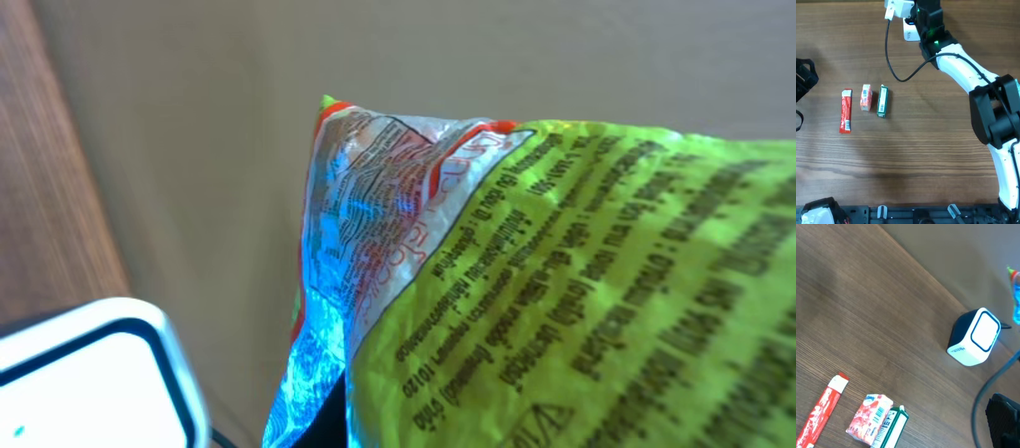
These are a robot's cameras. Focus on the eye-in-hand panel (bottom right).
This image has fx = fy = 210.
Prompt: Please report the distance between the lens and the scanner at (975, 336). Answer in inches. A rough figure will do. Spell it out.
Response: Nineteen inches.

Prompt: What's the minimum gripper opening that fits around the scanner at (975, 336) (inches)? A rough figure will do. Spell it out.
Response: Four inches.

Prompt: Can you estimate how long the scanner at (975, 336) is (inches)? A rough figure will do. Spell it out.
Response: Six inches.

